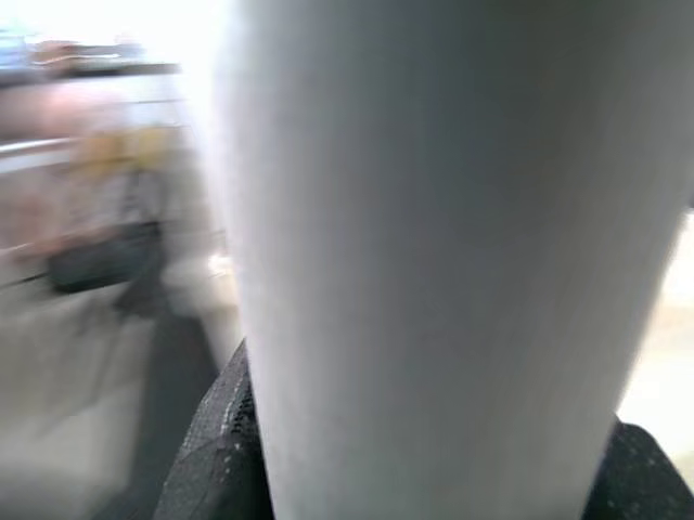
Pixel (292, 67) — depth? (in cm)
The camera is 3.9 centimeters from pixel (292, 67).
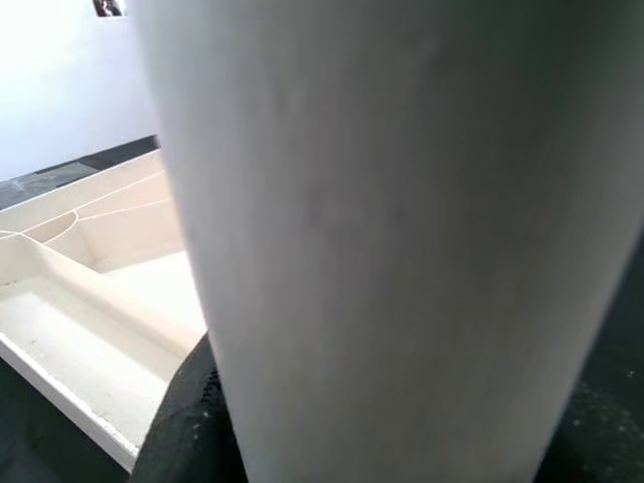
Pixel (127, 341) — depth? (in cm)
The camera is 22.3 centimeters from pixel (127, 341).
